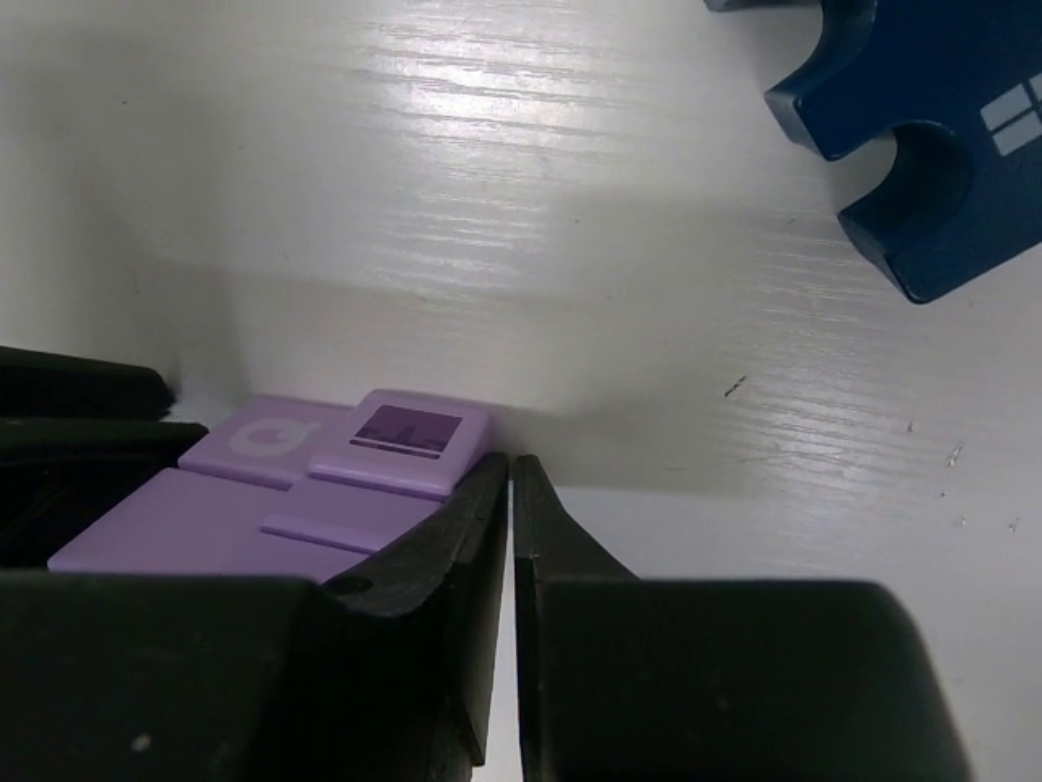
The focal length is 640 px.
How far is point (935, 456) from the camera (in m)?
0.131
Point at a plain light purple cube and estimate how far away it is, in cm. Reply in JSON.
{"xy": [331, 514], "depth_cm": 11.7}
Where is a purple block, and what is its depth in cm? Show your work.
Pixel: (402, 443)
Opposite edges: (335, 431), (480, 457)
Apparent span = sqrt((480 - 335)^2 + (457 - 431)^2) = 147 px
Physical span ≈ 3.1 cm
Depth = focal length * physical span / apparent span = 640 * 3.1 / 147 = 13.5 cm
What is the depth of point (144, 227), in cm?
14.1
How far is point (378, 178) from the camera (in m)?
0.127
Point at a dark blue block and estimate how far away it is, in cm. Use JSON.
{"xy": [941, 74], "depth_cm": 7.8}
